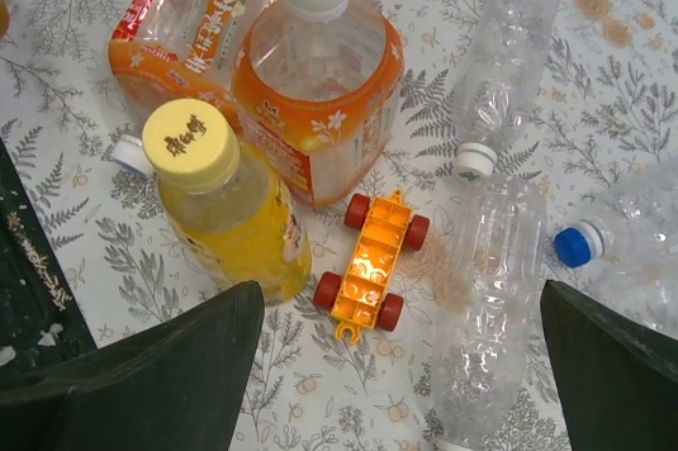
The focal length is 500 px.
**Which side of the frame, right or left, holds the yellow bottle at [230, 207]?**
left

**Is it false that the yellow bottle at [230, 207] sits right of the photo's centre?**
yes

